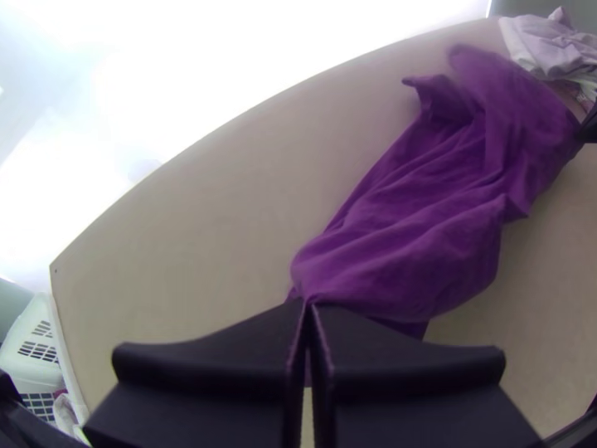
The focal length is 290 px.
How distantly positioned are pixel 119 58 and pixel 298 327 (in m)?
0.565

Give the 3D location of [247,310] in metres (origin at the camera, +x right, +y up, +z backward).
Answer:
(-0.055, -0.093, -0.294)

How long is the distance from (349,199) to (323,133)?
0.116 m

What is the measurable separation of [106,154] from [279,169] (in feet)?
1.442

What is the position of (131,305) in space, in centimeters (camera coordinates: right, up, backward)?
(-22.1, -10.6, -32.1)

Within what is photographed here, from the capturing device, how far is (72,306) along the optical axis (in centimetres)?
33.9

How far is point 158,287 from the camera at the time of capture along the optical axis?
324mm

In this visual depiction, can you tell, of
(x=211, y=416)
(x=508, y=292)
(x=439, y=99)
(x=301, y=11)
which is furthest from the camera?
(x=301, y=11)

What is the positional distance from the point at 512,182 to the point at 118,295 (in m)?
0.506

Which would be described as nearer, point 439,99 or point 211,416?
point 211,416

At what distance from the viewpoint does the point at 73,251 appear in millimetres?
380

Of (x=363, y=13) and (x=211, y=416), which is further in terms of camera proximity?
(x=363, y=13)

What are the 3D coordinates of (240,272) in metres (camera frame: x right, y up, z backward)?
(-0.065, -0.054, -0.313)

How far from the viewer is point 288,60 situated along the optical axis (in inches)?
23.88

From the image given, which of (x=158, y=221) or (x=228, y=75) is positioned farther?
(x=228, y=75)

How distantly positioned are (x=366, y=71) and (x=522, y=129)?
0.857 feet

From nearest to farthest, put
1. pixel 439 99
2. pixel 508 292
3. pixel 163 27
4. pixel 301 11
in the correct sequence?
1. pixel 508 292
2. pixel 439 99
3. pixel 163 27
4. pixel 301 11

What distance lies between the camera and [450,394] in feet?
0.122

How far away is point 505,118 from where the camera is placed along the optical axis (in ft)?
0.858

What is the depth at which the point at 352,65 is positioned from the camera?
42.2 cm

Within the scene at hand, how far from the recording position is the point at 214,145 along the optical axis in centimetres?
39.7

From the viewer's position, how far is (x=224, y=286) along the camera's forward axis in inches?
12.20

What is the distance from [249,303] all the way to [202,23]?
0.507m
